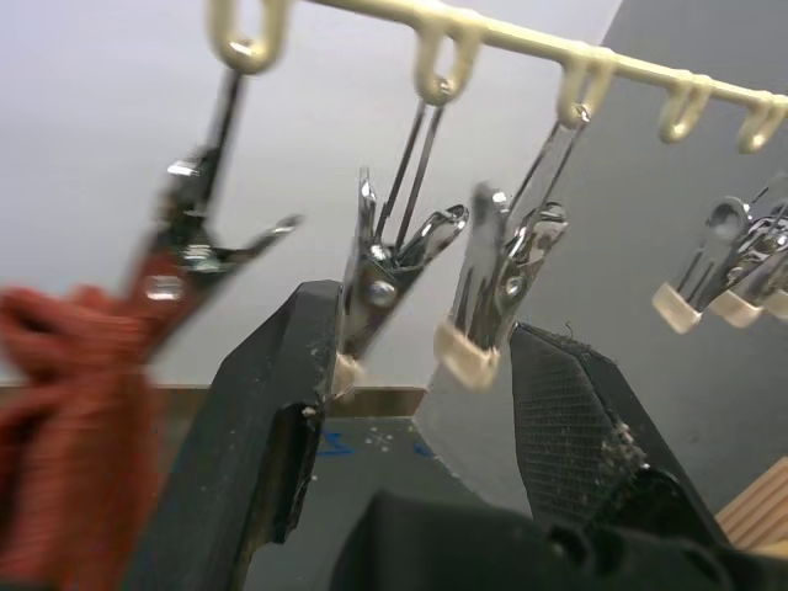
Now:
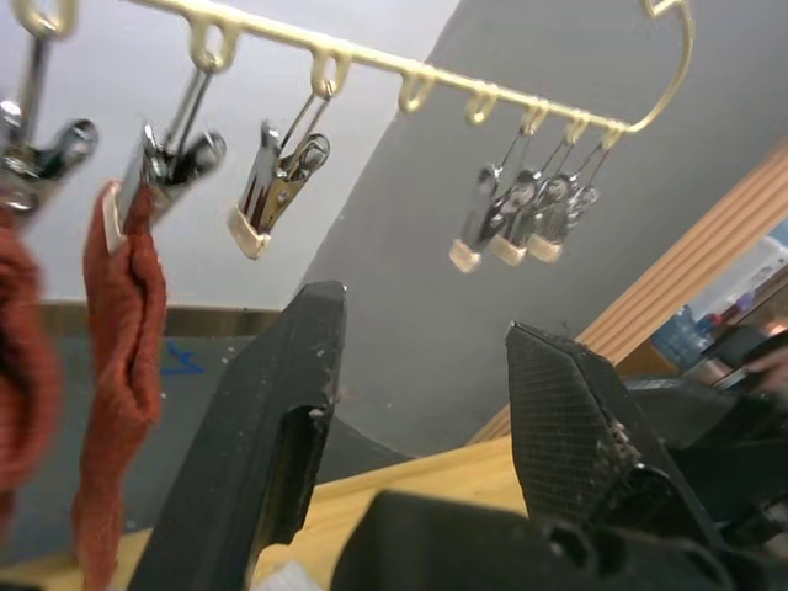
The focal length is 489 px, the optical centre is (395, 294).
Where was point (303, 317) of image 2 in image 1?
on the gripper
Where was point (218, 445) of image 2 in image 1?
on the gripper
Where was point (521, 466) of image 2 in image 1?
on the gripper
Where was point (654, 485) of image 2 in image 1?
on the gripper
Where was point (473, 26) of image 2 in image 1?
[632, 41]
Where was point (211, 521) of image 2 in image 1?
on the gripper
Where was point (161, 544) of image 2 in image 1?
on the gripper
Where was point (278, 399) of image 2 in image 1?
on the gripper
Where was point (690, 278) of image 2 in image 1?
out of view
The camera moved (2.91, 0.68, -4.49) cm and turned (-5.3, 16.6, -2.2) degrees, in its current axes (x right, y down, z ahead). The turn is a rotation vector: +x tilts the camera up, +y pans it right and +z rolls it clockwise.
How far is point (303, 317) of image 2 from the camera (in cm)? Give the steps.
Same point in image 1: it moves with the camera, so can't triangulate
Depth by eye ≈ 7.8 cm
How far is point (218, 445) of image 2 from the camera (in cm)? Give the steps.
Same point in image 1: it moves with the camera, so can't triangulate
Depth by eye ≈ 5.7 cm
